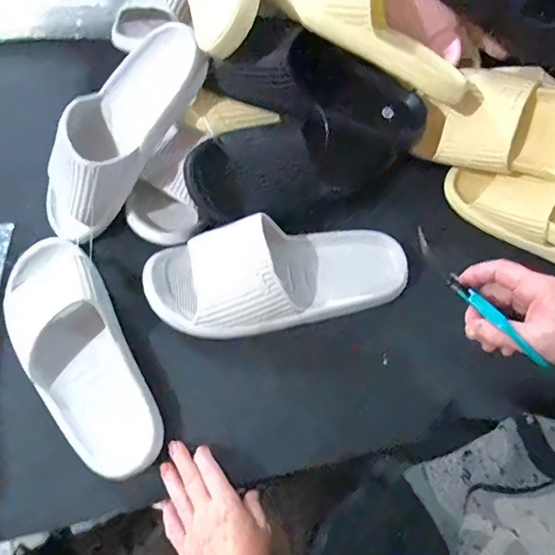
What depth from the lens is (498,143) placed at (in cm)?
50.0

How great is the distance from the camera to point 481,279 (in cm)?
39.4

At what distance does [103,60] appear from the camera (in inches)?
27.25

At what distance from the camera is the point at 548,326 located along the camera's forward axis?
14.07 inches

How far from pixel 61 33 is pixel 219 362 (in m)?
0.54

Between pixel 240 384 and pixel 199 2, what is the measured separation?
1.354ft

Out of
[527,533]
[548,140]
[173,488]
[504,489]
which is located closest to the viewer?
[527,533]

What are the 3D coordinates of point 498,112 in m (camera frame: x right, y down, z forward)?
(0.241, -0.180, 0.497)

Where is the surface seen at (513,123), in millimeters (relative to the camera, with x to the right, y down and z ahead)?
(255, -166, 490)

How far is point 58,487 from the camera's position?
0.51 metres

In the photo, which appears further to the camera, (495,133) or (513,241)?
(513,241)

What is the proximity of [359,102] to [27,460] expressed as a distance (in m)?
0.55

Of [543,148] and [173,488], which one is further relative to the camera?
[543,148]

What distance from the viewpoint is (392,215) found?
0.57 m

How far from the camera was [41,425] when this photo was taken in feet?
1.73

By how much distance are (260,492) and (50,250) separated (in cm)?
36.1

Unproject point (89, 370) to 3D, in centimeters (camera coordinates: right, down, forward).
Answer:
(-19.6, 9.7, 47.4)

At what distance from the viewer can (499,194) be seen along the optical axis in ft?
1.76

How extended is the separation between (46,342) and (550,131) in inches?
23.18

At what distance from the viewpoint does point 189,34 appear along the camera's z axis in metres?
0.46

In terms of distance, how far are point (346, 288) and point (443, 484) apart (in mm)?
247

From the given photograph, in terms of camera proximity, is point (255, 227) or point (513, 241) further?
point (513, 241)

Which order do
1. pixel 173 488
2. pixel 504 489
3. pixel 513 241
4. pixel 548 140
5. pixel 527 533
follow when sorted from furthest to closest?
pixel 513 241 > pixel 548 140 > pixel 173 488 > pixel 504 489 > pixel 527 533
